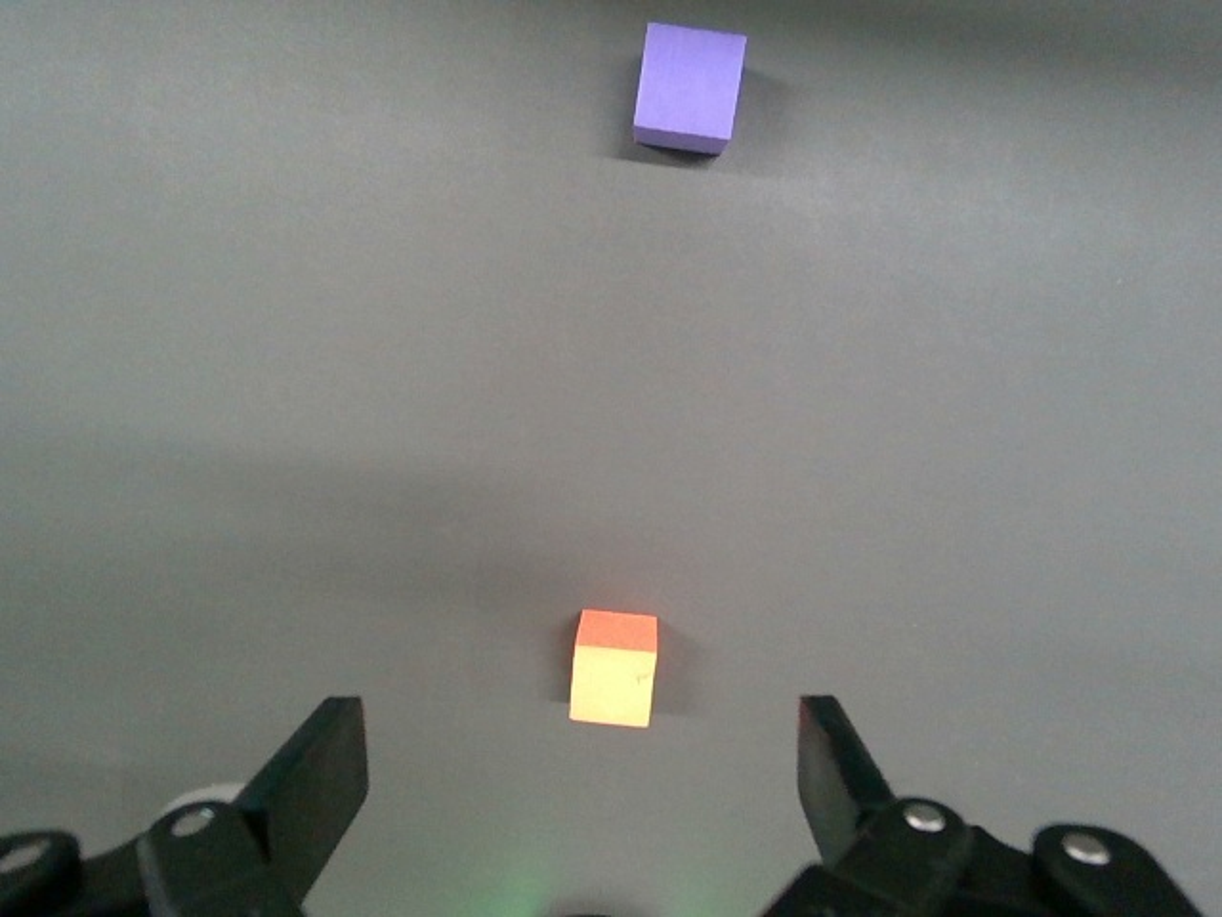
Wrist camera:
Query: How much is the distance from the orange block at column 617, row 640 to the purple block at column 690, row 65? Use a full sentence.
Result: distance from the orange block at column 617, row 640 to the purple block at column 690, row 65 is roughly 0.393 m
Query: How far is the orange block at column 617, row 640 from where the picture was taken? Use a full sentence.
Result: Along the camera's viewing axis, the orange block at column 617, row 640 is 0.552 m out.
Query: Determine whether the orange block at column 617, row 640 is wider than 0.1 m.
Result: no
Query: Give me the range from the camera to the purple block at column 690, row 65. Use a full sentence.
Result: The camera sees the purple block at column 690, row 65 at a depth of 0.451 m.
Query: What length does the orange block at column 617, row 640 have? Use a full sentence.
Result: Judging from the image, the orange block at column 617, row 640 is about 0.082 m long.
